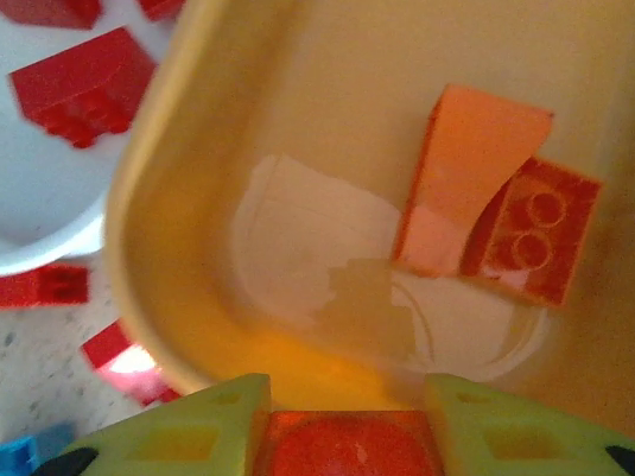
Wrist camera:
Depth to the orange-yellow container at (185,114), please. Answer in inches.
Estimated at 5.4 in.
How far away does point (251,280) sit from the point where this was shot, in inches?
It's 7.3 in away.
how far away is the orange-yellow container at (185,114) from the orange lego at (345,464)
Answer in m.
About 0.108 m.
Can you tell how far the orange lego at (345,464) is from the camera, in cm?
Roughly 6.7 cm from the viewpoint.
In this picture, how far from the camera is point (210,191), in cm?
Its depth is about 17.3 cm.
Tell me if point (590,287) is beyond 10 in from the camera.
no
